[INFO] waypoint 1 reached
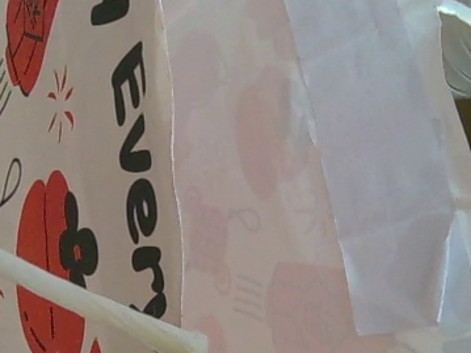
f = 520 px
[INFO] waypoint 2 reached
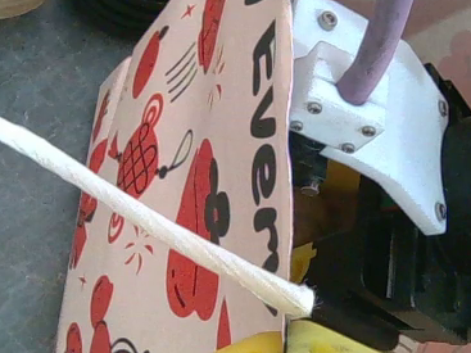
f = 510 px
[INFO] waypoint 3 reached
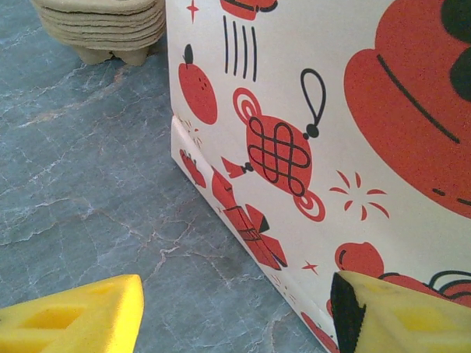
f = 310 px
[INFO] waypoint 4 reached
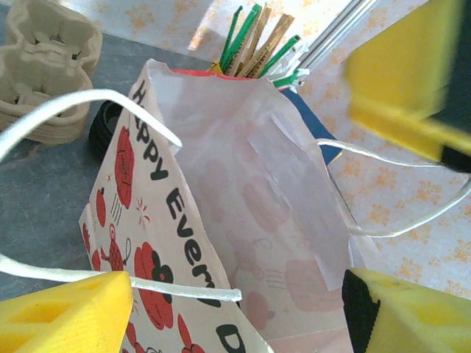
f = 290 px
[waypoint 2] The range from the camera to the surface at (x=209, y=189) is 122 millimetres.
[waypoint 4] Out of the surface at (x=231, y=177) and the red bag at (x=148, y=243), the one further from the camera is the surface at (x=231, y=177).
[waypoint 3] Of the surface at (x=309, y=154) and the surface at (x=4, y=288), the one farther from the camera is the surface at (x=4, y=288).
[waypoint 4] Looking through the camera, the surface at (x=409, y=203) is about 672 millimetres away.
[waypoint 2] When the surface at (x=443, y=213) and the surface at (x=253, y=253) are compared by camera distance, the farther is the surface at (x=443, y=213).
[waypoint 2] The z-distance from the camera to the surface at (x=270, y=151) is 98 millimetres.
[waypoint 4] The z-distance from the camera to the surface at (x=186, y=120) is 249 millimetres.
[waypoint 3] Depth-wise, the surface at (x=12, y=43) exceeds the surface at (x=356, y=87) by 200 millimetres.
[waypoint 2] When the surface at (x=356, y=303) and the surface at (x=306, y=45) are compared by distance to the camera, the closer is the surface at (x=306, y=45).
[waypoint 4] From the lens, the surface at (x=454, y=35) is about 77 millimetres away.
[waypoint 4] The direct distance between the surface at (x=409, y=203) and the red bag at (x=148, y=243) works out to 681 millimetres.
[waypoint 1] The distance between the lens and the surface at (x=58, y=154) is 123 millimetres.
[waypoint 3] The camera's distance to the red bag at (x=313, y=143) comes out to 123 millimetres.
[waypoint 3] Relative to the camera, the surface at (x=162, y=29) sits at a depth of 270 millimetres.
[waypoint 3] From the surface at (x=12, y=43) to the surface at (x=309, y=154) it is 328 millimetres.
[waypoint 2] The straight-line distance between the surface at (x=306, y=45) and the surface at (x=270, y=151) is 45 millimetres.
